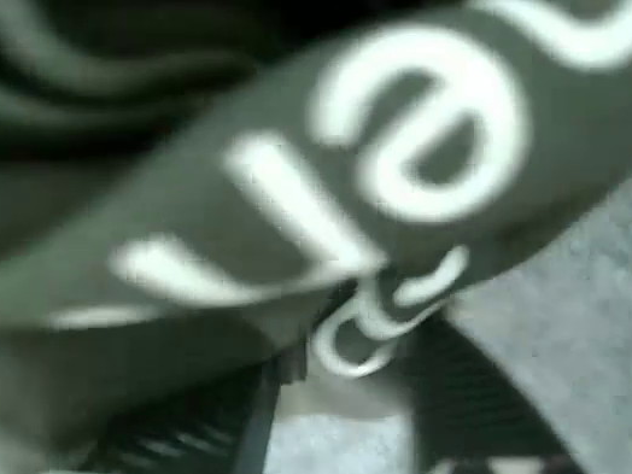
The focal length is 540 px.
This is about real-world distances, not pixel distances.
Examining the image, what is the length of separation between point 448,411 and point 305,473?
0.083m

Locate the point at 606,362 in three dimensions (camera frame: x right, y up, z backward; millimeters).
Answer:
(77, -33, -142)

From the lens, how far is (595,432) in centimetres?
15.3

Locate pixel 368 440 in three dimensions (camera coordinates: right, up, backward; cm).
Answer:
(1.5, -5.7, -15.4)

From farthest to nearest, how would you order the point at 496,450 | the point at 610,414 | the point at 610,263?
the point at 610,414 > the point at 610,263 > the point at 496,450

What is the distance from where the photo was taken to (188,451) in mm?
86

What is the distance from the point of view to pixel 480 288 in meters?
0.132

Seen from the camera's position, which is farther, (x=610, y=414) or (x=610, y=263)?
(x=610, y=414)

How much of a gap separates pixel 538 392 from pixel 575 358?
0.55 inches

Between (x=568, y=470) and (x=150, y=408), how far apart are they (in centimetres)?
6.6

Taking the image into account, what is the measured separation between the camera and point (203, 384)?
102mm

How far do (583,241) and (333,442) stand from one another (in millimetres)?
86

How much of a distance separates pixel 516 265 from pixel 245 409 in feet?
0.233

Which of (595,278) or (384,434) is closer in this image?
(595,278)

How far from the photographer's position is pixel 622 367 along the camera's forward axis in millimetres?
143

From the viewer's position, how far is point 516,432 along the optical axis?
85mm

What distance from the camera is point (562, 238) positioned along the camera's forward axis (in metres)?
0.126

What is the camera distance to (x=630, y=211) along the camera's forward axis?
123 millimetres

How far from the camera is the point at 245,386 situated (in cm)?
10.2

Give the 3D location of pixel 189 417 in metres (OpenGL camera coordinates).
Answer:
(-0.021, -0.030, -0.093)

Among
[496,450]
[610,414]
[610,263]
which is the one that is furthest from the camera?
[610,414]

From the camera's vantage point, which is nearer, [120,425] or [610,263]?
[120,425]
